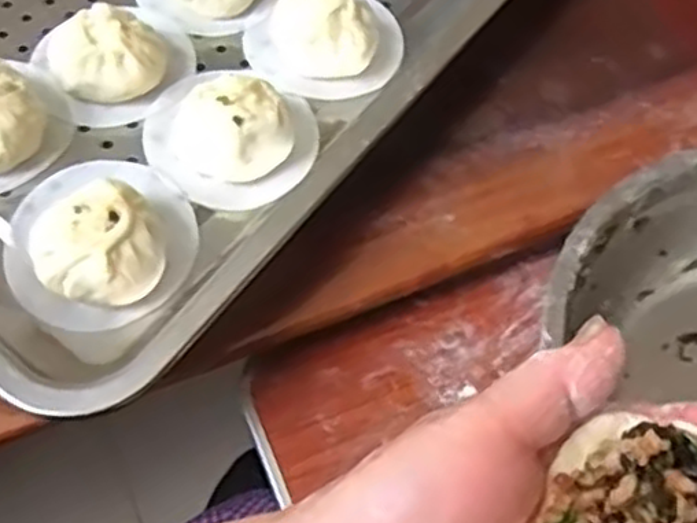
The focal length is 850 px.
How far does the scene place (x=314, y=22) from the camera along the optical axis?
42.3 centimetres

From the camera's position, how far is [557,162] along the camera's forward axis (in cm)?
43.4

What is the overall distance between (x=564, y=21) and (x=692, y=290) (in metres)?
0.168

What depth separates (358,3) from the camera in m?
0.432

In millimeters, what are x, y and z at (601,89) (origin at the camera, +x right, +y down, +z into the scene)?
(135, -94, 458)

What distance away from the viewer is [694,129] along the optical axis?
17.85 inches

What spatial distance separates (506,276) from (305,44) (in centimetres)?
15.7

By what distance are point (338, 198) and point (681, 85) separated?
0.670 feet

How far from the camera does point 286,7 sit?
44.0cm

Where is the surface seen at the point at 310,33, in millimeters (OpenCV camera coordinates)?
(-20, -118, 426)

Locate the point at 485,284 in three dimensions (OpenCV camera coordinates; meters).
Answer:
(0.068, 0.010, 0.441)

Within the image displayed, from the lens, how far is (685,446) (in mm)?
257

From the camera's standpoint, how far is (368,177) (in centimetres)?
42.1

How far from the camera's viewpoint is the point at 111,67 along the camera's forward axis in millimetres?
406

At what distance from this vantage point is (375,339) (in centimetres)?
42.5

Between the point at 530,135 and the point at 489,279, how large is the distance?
0.253 feet
